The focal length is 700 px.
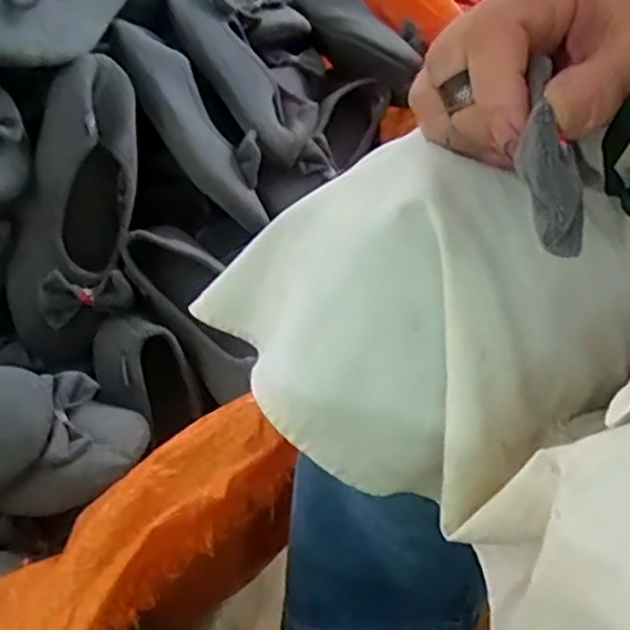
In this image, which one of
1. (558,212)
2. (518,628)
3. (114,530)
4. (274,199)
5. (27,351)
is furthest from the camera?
(274,199)

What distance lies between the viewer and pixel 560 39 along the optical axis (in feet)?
0.876

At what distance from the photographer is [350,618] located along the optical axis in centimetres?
45.3

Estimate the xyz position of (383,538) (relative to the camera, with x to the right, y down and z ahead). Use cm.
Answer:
(3.7, 12.3, 38.9)

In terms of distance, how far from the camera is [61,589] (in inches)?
14.65

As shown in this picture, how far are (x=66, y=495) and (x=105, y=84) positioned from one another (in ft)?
1.057

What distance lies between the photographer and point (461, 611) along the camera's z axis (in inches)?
18.43

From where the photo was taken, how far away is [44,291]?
21.45 inches

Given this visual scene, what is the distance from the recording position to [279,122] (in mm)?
649

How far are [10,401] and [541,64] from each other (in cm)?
41.4

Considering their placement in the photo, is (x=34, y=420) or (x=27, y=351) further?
(x=27, y=351)

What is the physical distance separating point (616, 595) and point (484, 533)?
68 mm

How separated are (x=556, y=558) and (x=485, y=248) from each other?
0.113 meters

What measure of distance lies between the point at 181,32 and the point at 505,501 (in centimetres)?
58.7

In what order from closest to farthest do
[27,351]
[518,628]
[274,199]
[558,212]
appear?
[558,212] < [518,628] < [27,351] < [274,199]

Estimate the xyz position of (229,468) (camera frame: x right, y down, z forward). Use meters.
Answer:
(-0.052, 0.093, 0.426)

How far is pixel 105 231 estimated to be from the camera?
0.624 meters

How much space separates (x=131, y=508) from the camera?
1.326 feet

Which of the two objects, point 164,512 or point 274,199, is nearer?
point 164,512

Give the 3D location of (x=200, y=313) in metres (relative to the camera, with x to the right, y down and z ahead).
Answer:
(-0.056, -0.001, 0.343)

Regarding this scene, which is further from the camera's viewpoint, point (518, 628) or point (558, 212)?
point (518, 628)

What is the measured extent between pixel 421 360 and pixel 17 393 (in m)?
0.340

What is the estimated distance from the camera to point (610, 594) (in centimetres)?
22.1
